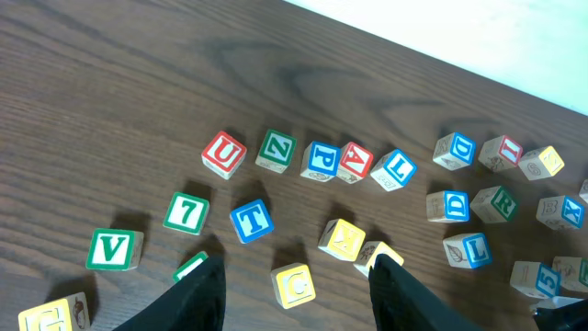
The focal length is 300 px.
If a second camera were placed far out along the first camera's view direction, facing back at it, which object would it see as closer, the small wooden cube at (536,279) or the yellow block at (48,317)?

The small wooden cube

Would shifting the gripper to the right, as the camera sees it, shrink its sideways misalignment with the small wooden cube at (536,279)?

Yes

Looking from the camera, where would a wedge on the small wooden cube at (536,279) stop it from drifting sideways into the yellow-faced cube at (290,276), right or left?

Left

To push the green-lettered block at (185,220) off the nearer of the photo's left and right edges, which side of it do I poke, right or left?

Right

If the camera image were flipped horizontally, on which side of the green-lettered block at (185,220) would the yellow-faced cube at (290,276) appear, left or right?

Left

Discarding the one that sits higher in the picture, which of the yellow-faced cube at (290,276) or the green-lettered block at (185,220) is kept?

The yellow-faced cube

